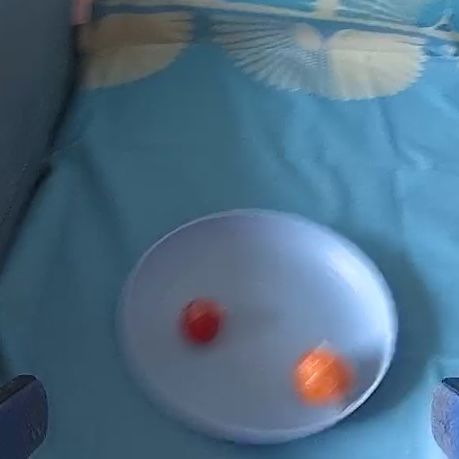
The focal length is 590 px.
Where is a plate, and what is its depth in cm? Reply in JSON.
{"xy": [181, 250], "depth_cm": 46.2}
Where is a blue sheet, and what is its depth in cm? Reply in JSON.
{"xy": [419, 346], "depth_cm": 43.7}
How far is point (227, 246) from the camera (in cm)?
47.6
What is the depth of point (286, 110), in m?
0.625
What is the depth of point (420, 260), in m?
0.500
